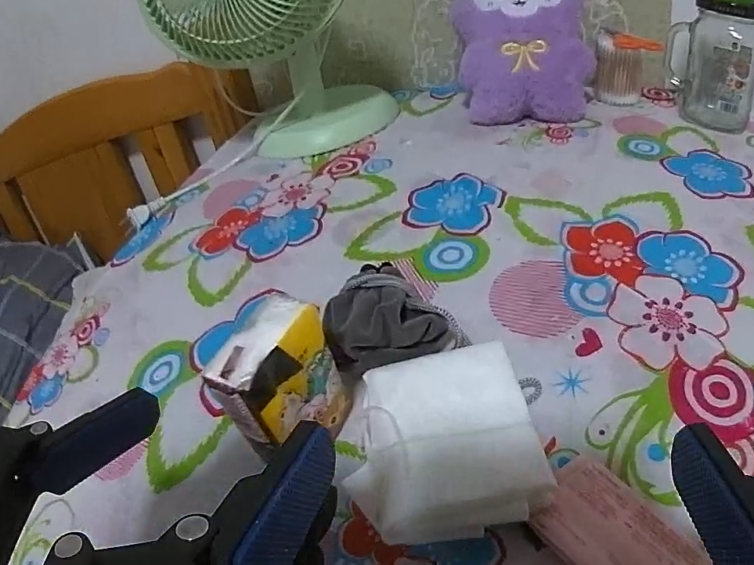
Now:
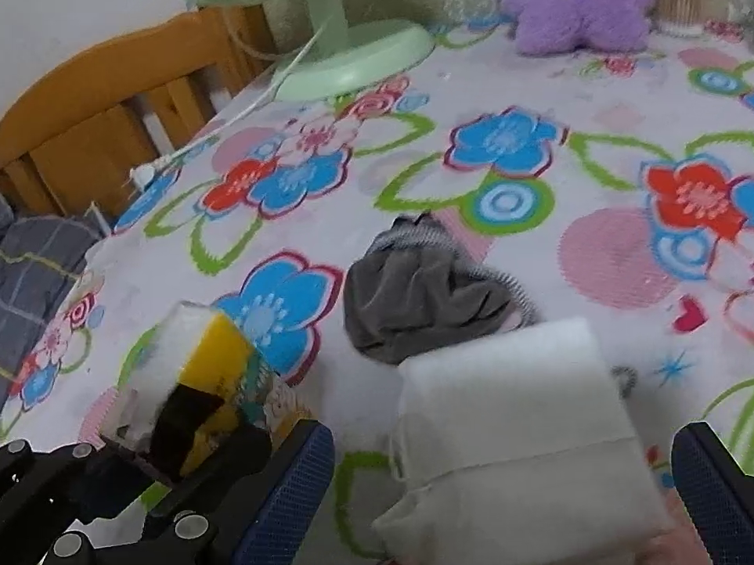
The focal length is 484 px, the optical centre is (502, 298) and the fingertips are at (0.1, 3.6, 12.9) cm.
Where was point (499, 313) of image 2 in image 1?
[438, 338]
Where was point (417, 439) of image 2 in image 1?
[377, 425]
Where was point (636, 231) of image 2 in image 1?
[553, 278]
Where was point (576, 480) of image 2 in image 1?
[487, 452]
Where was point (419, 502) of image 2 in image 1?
[376, 470]
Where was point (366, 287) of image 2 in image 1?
[340, 315]
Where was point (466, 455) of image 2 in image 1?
[412, 437]
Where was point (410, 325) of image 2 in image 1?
[373, 345]
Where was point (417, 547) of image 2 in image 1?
[374, 504]
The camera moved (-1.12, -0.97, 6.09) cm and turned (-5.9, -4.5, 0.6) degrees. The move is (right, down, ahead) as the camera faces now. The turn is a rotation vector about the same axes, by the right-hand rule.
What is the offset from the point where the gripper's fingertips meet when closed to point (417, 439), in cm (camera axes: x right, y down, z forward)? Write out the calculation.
In image 1: (377, 425)
Lens distortion: small
With the camera's turn undone = (377, 425) rotated by (5.9, 4.5, -0.6) degrees = (420, 372)
Disparity in y = 372 - 439 = -67 px
Pixels from centre = 372 - 298 = 74 px
Depth = (focal length × move down - pixels from centre × move ahead) / disparity = (484 × (-0.97) - 74 × 6.09) / (-67) = (-469.48 - 450.66) / (-67) = -920.14 / (-67) = 13.7 cm
Right of the camera ≈ -2.5 cm
Down from the camera ≈ 4.2 cm
Offset = (right, down, depth) - fingertips = (-2.5, 4.2, 13.7) - (0.1, 3.6, 12.9) = (-2.6, 0.6, 0.8) cm
Would closing now pinch that exact spot? maybe
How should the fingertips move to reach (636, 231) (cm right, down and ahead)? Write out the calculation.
In image 1: (553, 278)
Lens distortion: too large to triangulate
Depth ≈ 22.4 cm
Right of the camera ≈ 6.4 cm
Down from the camera ≈ -3.2 cm
Offset = (right, down, depth) - fingertips = (6.4, -3.2, 22.4) - (0.1, 3.6, 12.9) = (6.3, -6.8, 9.5) cm
Would closing now pinch that exact spot? no
